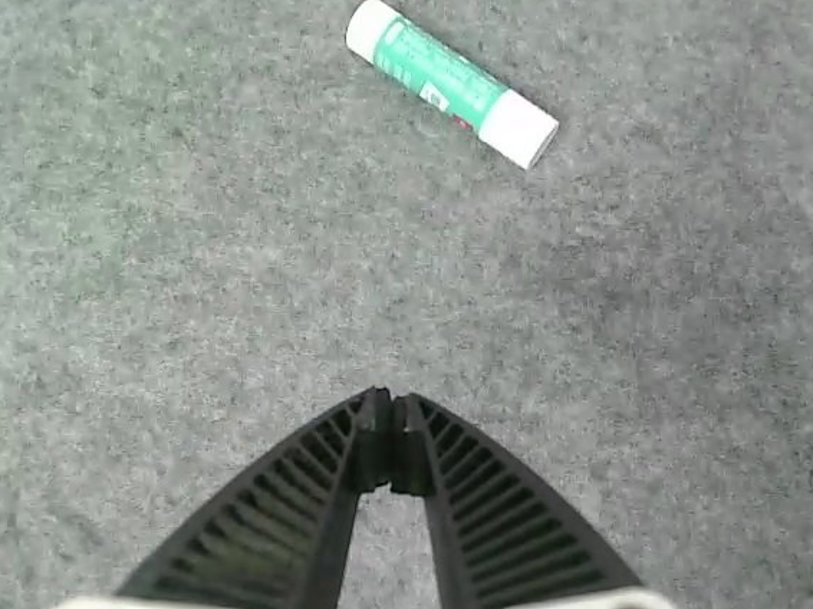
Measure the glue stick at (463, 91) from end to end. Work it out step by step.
Actual span: about 8.7 cm
Opposite edges: (352, 15), (545, 147)
Span in the image = sqrt((545 - 352)^2 + (147 - 15)^2) = 234 px
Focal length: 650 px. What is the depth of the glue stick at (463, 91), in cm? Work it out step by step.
Distance from the camera = focal length * actual span / span in the image = 650 * 8.7 / 234 = 24.2 cm
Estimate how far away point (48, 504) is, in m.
0.234
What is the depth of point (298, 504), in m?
0.099
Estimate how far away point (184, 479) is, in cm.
23.2
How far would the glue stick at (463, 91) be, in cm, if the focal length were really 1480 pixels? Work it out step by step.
Distance from the camera = focal length * actual span / span in the image = 1480 * 8.7 / 234 = 55.0 cm
